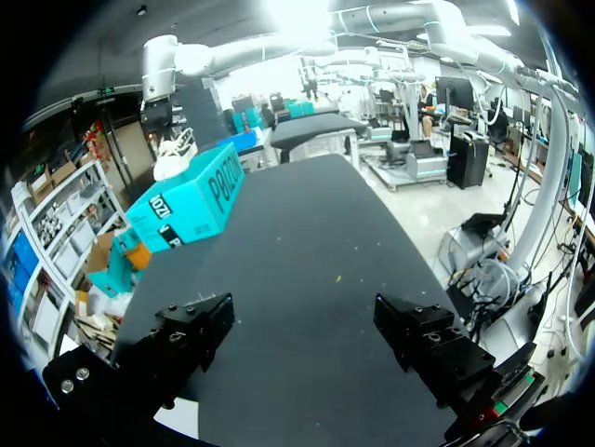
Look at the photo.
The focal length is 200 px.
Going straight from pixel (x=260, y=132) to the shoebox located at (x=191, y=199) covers 57 inches.
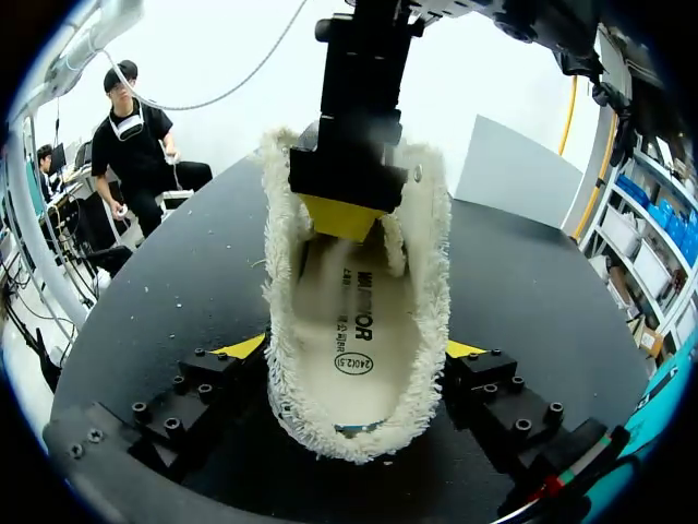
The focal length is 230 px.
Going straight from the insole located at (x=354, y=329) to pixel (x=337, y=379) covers 1 inch.
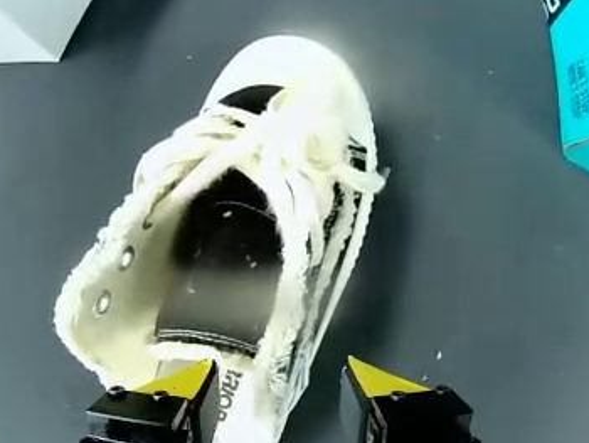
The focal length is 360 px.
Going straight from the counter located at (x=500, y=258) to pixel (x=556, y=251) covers 2 inches.
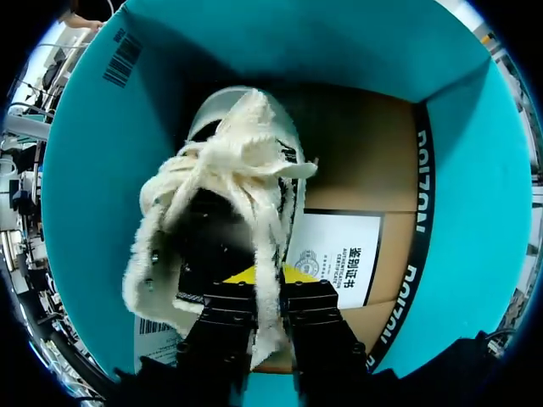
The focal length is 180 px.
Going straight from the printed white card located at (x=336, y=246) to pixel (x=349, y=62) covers 7 inches.
